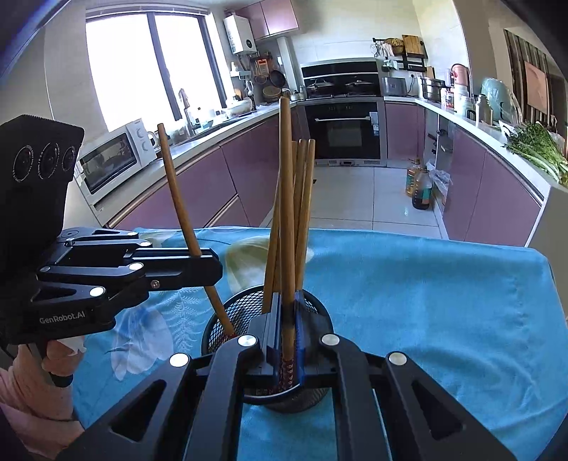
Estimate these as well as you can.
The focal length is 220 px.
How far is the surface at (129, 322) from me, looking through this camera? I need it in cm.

27.5

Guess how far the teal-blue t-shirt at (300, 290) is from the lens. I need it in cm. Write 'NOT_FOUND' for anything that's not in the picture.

NOT_FOUND

